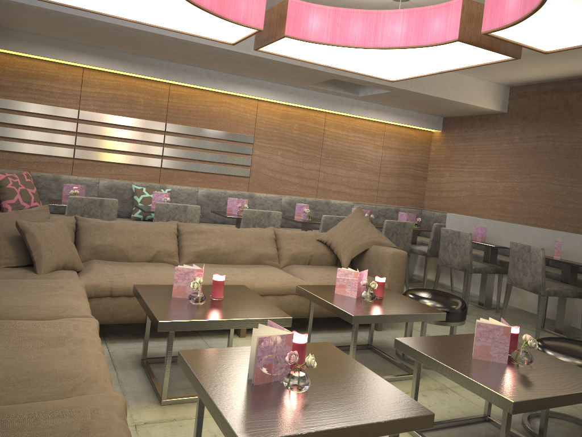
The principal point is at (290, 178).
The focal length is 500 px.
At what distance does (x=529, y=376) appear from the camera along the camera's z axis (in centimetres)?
202

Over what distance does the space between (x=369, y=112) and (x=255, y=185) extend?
5.95 ft

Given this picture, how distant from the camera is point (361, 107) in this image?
6.55 meters

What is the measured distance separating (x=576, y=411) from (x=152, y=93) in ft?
15.5

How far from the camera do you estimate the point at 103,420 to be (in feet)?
4.42

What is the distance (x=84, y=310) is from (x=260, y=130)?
4.05 metres

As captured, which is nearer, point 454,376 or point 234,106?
point 454,376

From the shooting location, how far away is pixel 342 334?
144 inches

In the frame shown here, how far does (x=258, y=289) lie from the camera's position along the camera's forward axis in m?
3.32

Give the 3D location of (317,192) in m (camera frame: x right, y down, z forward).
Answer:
(0.35, 0.17, 6.55)

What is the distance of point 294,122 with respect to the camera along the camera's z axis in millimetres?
6346

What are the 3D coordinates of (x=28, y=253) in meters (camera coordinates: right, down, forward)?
(-1.54, 0.44, 2.95)

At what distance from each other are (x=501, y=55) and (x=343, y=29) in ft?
2.96

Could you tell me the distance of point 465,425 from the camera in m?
2.43

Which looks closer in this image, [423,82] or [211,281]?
[211,281]

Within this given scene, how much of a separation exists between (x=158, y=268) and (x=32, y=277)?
79cm

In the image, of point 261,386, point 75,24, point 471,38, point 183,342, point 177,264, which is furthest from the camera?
point 75,24

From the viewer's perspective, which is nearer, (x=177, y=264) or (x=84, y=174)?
(x=177, y=264)

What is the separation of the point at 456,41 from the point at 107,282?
234cm

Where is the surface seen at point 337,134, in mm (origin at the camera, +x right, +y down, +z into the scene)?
(620, -593, 6640)

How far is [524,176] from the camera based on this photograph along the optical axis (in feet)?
19.4

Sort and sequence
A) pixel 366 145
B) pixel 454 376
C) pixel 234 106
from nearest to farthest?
pixel 454 376
pixel 234 106
pixel 366 145

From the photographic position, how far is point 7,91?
4920mm
